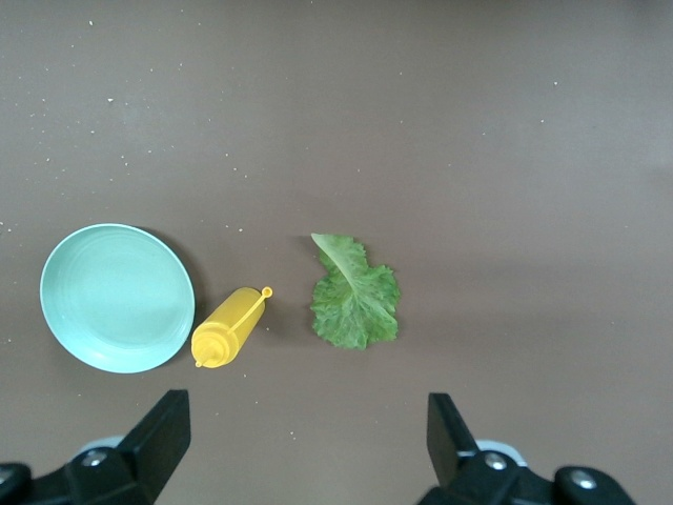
<question>Suppose the yellow squeeze bottle at (218,339) gets towed away from the leaf. Which side of the yellow squeeze bottle at (218,339) is at the back, right or left?
A) right
B) left</question>
<answer>A</answer>
<question>Suppose another picture is butted against this photo's right edge. Is the yellow squeeze bottle at (218,339) nearer that shared border than the opposite edge?
A) yes
B) no</question>
<answer>B</answer>
